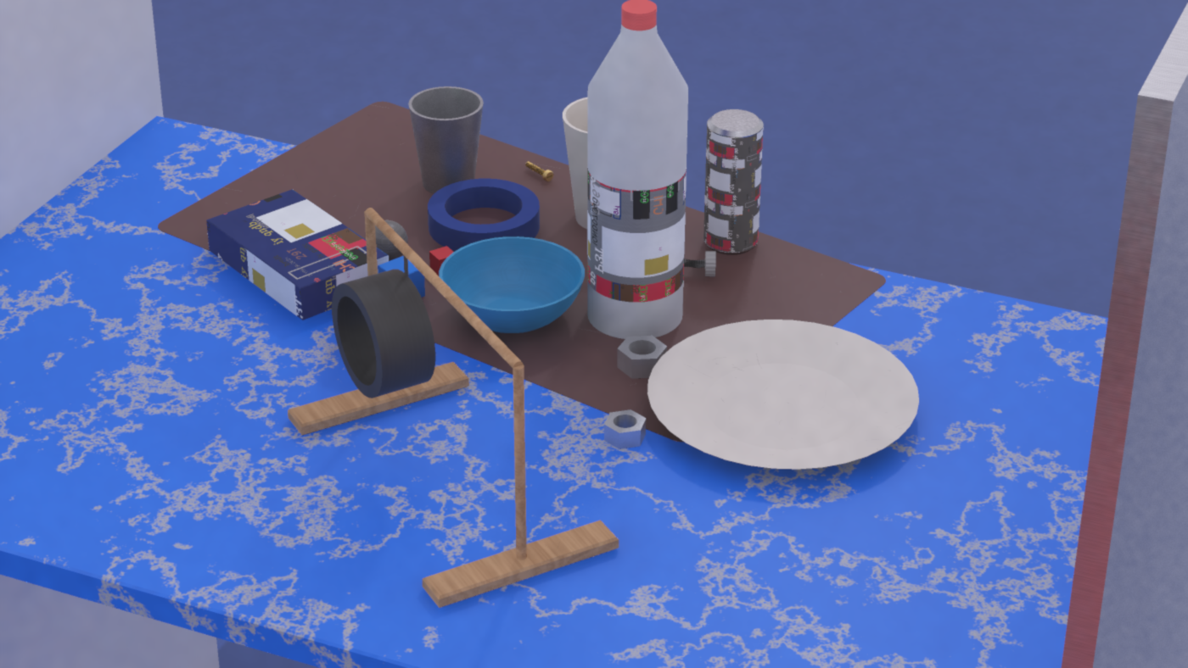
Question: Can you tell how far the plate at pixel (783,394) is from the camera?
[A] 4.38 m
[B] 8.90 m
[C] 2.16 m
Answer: [C]

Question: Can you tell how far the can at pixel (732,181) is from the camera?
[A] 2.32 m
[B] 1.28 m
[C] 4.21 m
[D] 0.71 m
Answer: [A]

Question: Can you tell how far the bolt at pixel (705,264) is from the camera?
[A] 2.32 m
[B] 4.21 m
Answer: [A]

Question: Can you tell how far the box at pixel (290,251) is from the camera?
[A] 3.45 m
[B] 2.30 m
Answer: [B]

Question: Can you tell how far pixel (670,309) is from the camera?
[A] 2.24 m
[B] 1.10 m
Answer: [A]

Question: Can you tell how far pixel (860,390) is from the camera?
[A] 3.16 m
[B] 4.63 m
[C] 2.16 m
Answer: [C]

